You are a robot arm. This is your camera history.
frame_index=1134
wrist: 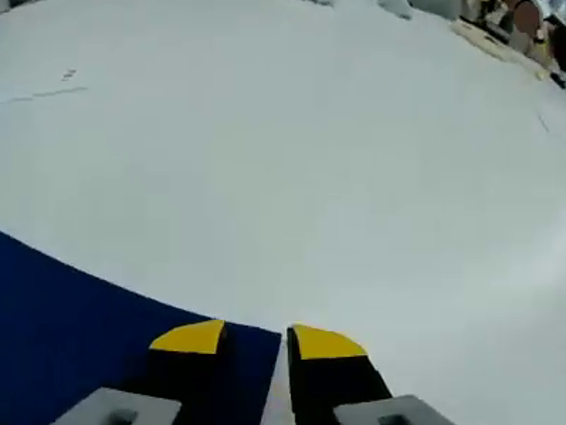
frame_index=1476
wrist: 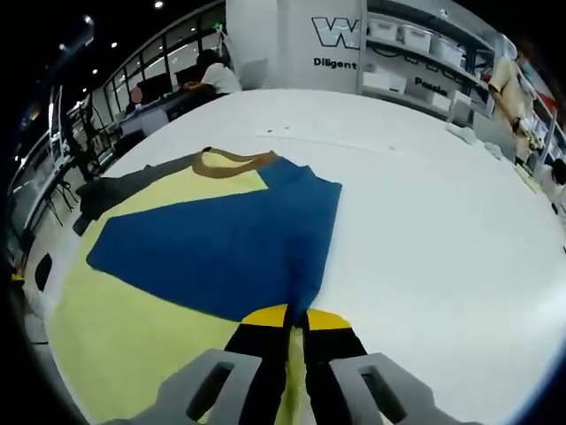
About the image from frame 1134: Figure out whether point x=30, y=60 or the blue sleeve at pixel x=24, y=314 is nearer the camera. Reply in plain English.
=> The blue sleeve at pixel x=24, y=314 is nearer.
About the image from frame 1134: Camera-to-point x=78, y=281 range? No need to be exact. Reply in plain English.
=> 0.13 m from the camera.
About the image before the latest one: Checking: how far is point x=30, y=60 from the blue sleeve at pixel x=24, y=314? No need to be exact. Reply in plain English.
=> Estimated: 0.36 m.
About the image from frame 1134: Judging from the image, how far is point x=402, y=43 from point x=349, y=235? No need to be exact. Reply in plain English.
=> Roughly 0.42 m in a straight line.
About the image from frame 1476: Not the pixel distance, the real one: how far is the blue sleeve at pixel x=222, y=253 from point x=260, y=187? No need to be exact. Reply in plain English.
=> I get 0.09 m.
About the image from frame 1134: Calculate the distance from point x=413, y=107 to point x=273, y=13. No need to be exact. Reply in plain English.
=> Best guess: 0.29 m.
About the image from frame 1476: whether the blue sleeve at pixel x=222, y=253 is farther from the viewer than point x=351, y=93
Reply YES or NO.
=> NO.
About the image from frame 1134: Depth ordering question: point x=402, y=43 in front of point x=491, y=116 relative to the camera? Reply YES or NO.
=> NO.
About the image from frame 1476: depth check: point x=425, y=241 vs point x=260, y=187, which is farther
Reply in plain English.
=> I'd go with point x=260, y=187.
